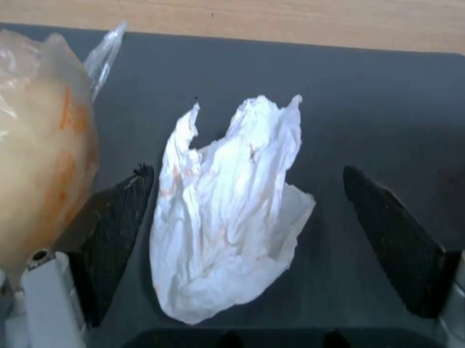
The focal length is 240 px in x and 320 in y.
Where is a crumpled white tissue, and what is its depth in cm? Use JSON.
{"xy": [228, 212], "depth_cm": 9.9}
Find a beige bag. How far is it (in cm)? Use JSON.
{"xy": [44, 160], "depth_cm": 8.9}
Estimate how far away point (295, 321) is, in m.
0.111
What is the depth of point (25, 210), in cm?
8.5
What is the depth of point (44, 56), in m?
0.095
